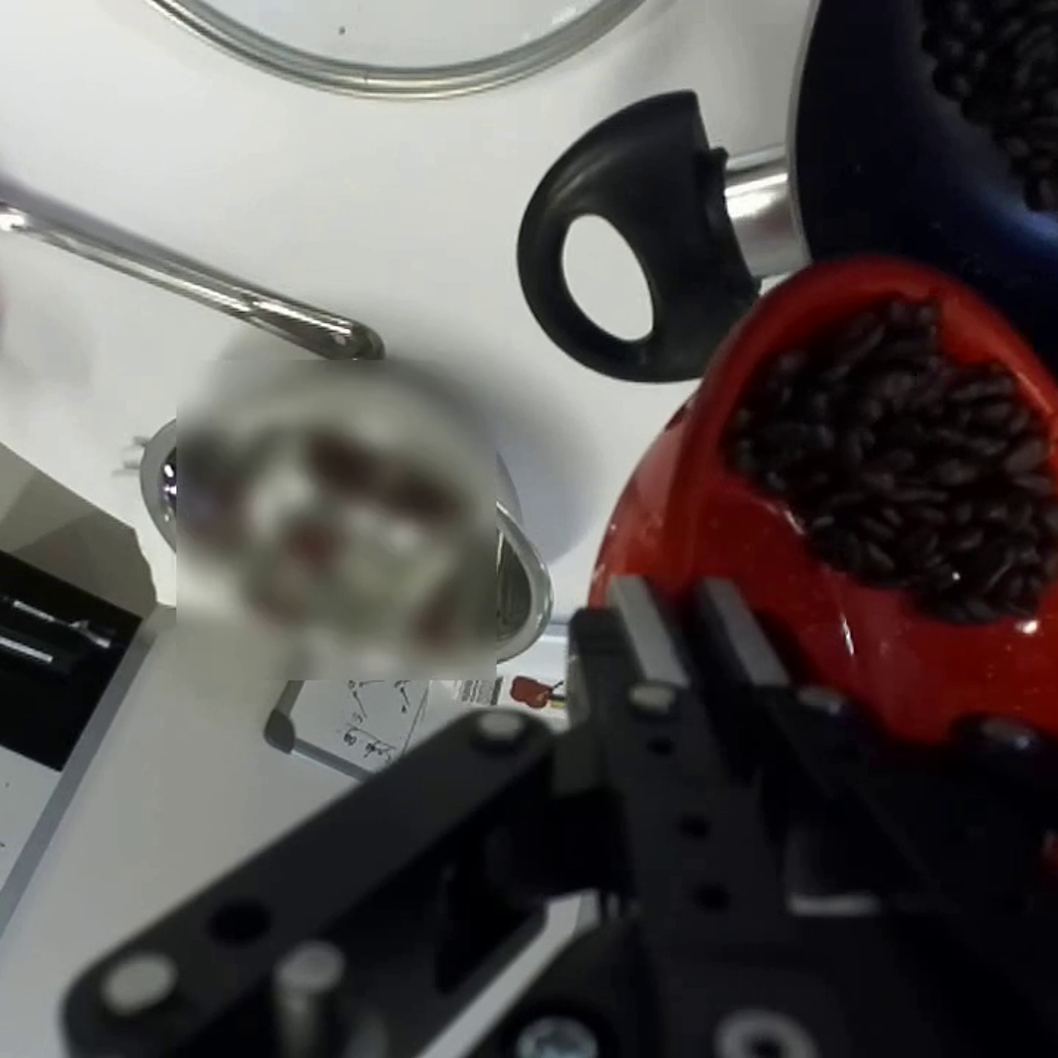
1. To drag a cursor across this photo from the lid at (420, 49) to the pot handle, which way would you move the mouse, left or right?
right
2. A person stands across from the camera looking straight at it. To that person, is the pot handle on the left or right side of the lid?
left
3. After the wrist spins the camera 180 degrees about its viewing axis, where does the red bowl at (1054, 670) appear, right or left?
left
